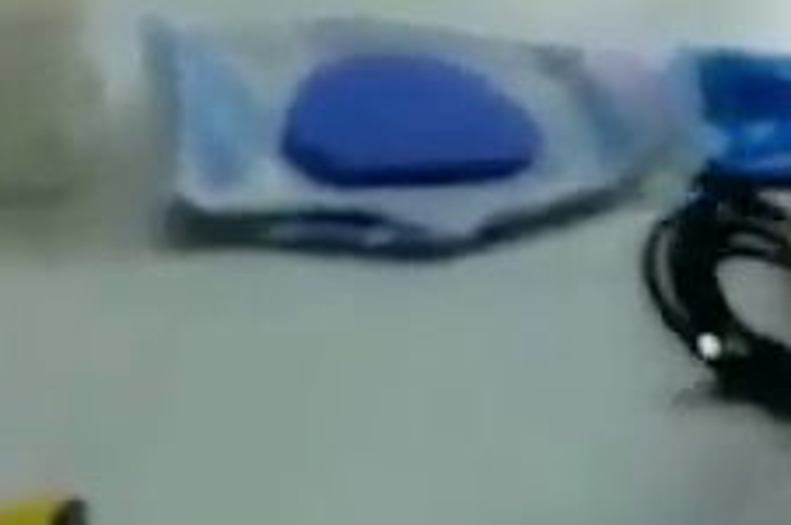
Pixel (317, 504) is 0 cm above the work surface.
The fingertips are 7 cm off the work surface.
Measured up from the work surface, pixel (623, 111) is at 2 cm.
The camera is 19 cm above the work surface.
